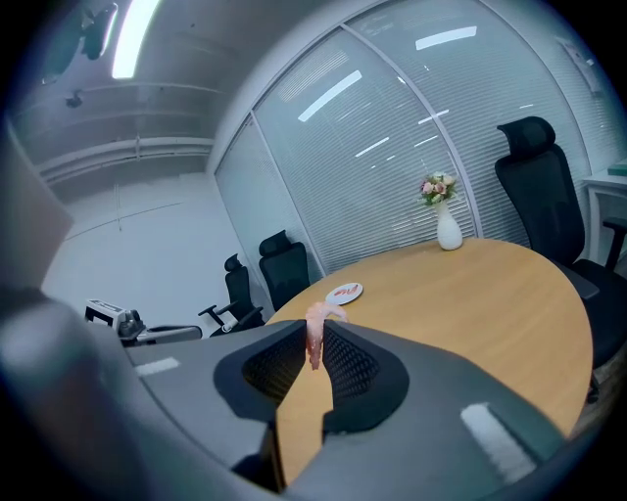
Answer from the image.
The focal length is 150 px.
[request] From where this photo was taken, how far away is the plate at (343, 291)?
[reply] 23.0 inches.
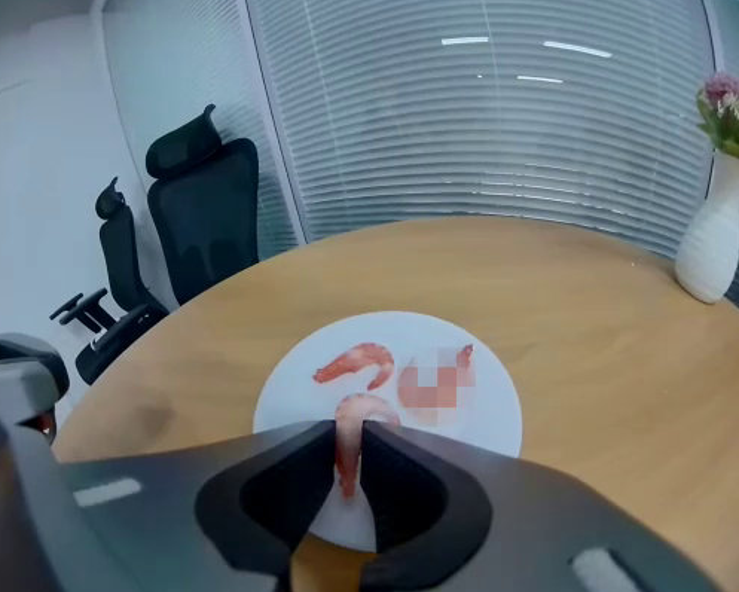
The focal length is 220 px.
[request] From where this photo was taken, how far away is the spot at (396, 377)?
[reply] 5.4 inches.
